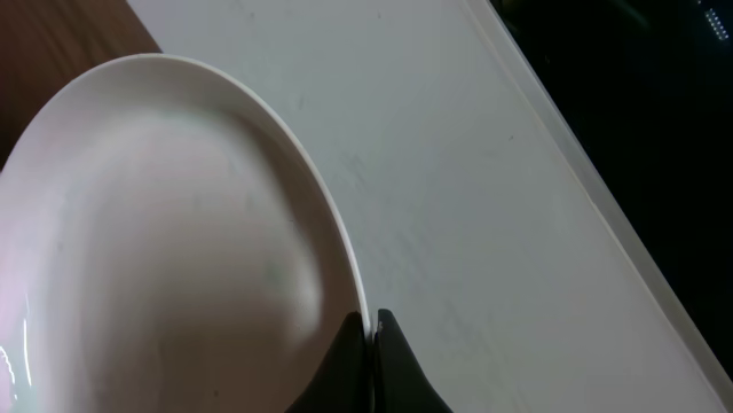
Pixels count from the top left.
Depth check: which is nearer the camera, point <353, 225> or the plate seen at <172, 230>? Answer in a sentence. Measured from the camera, the closer of point <353, 225> and the plate seen at <172, 230> is the plate seen at <172, 230>.
